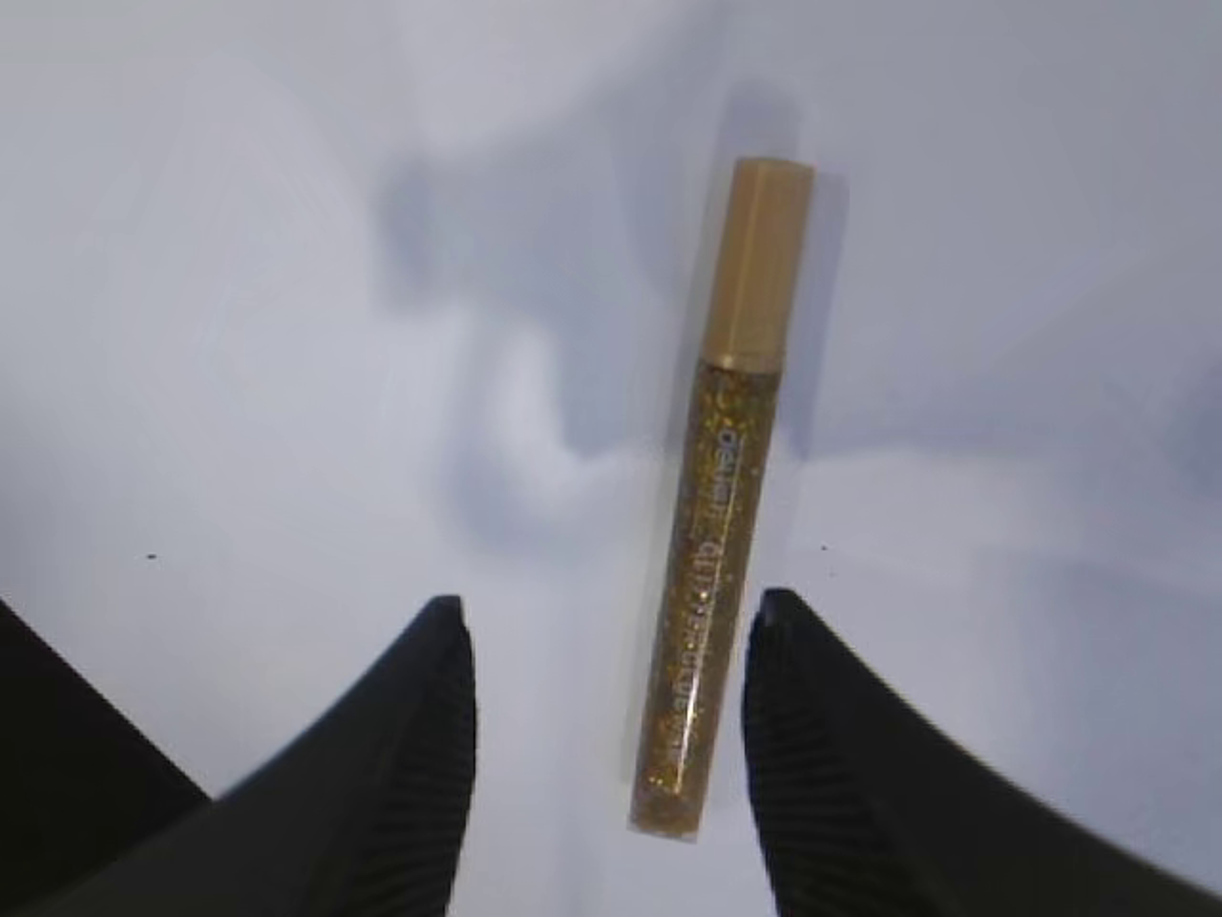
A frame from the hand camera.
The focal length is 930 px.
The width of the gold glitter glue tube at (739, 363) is 0.013 m.
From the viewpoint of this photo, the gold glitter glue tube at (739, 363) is 0.151 m away.
